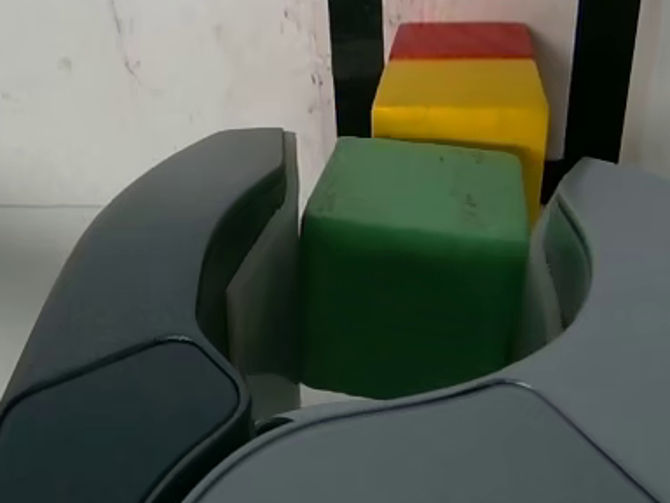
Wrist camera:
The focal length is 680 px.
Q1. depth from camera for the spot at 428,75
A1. 17.3 centimetres

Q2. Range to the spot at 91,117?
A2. 26.1 centimetres

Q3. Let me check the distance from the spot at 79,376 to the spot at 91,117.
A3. 21.2 centimetres

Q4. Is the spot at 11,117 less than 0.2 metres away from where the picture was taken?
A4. no

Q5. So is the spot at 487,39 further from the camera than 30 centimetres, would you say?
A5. no

